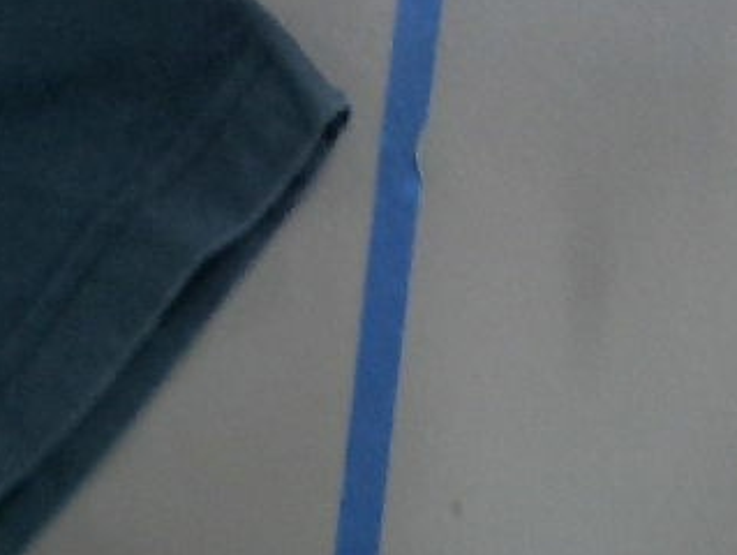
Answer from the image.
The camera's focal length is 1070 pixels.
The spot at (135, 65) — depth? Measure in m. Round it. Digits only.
0.23
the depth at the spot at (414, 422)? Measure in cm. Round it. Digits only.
23
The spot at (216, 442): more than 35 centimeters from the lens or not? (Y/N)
N
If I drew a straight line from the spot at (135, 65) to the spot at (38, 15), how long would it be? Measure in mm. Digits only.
24
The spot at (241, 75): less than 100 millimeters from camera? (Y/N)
N
